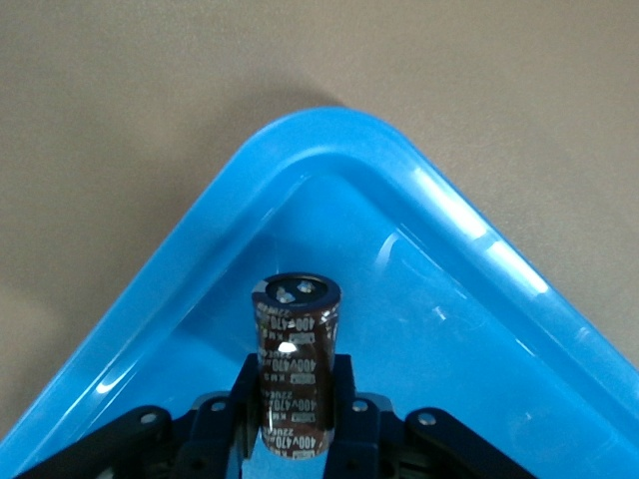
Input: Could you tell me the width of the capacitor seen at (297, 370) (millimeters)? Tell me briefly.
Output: The real-world width of the capacitor seen at (297, 370) is close to 25 millimeters.
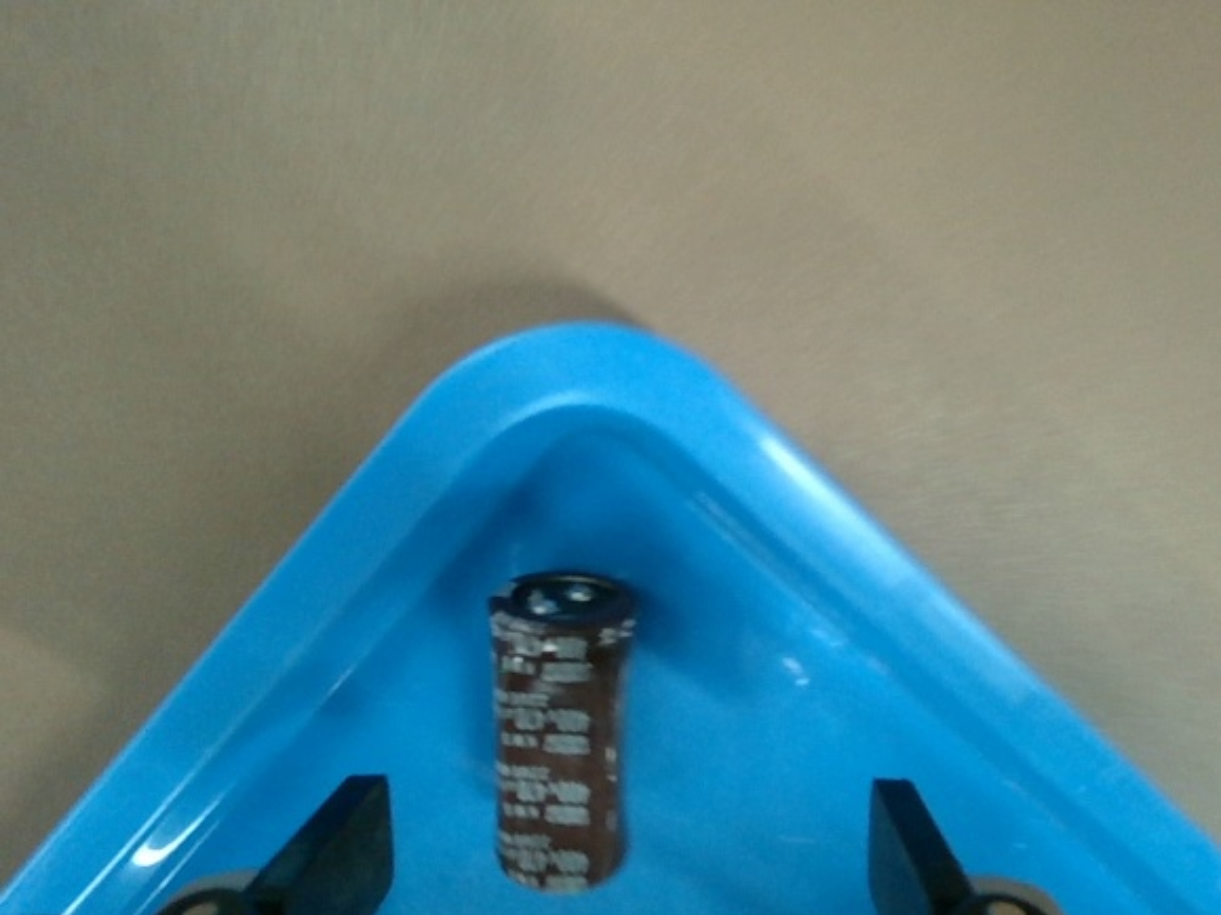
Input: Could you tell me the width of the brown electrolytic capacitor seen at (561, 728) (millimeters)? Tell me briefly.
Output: The real-world width of the brown electrolytic capacitor seen at (561, 728) is close to 23 millimeters.
